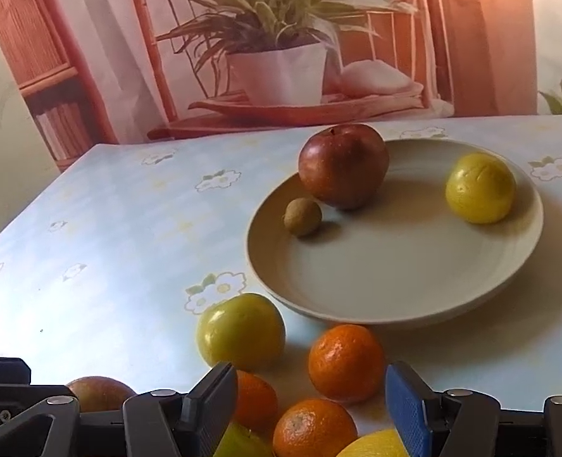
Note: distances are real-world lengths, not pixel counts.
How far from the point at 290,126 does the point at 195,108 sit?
0.159 m

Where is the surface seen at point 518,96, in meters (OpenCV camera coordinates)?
(0.299, -0.173, 0.535)

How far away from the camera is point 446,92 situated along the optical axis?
557 millimetres

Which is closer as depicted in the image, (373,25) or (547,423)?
(547,423)

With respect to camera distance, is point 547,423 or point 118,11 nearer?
point 547,423

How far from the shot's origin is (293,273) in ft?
1.025

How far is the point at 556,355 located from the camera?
0.694 feet

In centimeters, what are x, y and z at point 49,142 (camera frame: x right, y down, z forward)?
(-45.2, -17.3, 84.2)

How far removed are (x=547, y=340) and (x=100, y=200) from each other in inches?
18.27

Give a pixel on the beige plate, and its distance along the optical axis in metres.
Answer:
[396, 274], 0.290 metres

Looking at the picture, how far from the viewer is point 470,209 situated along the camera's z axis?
29.0cm

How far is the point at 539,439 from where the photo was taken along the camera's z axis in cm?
7.8

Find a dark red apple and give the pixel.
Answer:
(343, 174)

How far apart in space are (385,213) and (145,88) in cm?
51.5

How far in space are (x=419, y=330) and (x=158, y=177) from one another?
35.7 centimetres

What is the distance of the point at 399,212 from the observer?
338mm

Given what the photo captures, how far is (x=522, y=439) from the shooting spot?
7.9 cm

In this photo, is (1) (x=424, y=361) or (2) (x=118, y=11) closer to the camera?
(1) (x=424, y=361)

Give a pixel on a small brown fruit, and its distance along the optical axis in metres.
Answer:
(302, 217), 0.338 metres

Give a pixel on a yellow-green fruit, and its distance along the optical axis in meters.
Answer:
(481, 188), 0.281 meters

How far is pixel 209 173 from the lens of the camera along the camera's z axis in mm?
486
